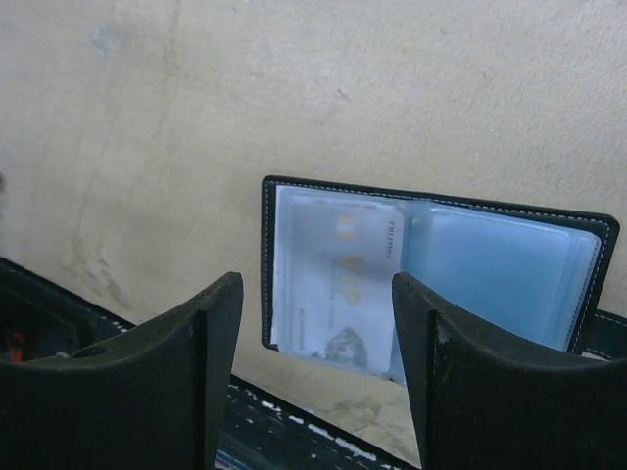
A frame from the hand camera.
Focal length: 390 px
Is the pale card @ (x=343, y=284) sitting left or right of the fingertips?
Right
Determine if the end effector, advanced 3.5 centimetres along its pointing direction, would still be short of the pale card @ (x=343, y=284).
No
